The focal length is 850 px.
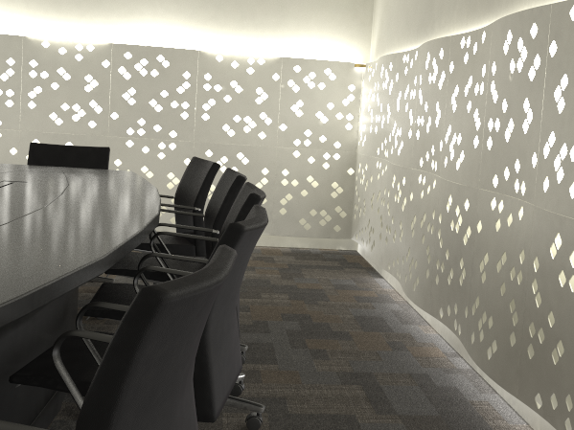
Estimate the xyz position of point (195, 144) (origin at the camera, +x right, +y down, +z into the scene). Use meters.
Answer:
(-0.66, -0.51, 6.16)

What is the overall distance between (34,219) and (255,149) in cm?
382

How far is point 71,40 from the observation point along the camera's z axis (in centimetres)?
603

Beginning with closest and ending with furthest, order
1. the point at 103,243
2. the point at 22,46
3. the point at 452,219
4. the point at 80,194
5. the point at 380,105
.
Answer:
the point at 103,243 < the point at 80,194 < the point at 452,219 < the point at 380,105 < the point at 22,46

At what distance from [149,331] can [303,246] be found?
17.4ft

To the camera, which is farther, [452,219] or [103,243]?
[452,219]

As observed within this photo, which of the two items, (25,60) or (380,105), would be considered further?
(25,60)

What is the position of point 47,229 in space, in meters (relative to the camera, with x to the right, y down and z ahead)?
(-0.62, 0.04, 2.26)

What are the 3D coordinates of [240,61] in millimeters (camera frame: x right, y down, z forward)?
(-335, -1104, 6135)

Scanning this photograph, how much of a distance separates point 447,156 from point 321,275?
183 centimetres

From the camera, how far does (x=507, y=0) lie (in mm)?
3290

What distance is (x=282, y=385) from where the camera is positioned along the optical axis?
3165 mm

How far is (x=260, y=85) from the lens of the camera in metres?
6.15

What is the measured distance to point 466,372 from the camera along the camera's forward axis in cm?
344

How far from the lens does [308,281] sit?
17.0 ft

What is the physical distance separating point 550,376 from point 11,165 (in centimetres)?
285

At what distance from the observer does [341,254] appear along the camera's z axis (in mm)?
6265

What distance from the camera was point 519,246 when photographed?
2.86m

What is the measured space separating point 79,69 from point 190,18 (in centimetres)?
86

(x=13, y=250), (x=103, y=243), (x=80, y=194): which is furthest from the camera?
(x=80, y=194)

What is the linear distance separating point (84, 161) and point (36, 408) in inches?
90.8

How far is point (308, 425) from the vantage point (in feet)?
9.08

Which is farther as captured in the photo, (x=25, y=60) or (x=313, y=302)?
(x=25, y=60)
